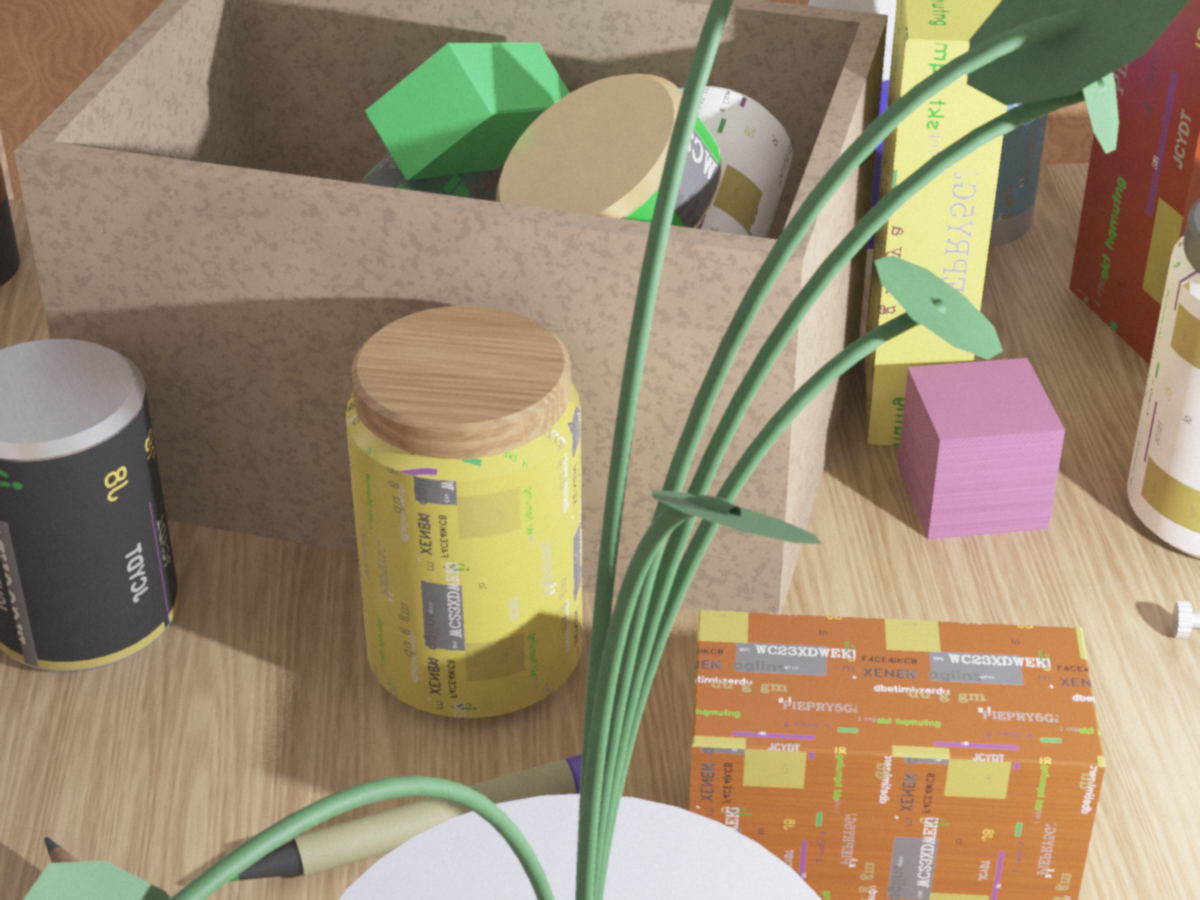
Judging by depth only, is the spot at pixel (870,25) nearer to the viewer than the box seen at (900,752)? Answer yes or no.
no

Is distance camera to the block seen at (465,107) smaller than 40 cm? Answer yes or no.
no

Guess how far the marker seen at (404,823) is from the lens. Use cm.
72.4

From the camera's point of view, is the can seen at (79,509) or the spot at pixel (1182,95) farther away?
spot at pixel (1182,95)

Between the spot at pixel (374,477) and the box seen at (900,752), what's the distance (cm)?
20.4

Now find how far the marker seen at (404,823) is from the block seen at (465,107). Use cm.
28.8

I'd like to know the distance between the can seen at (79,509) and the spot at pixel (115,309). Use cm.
9.8

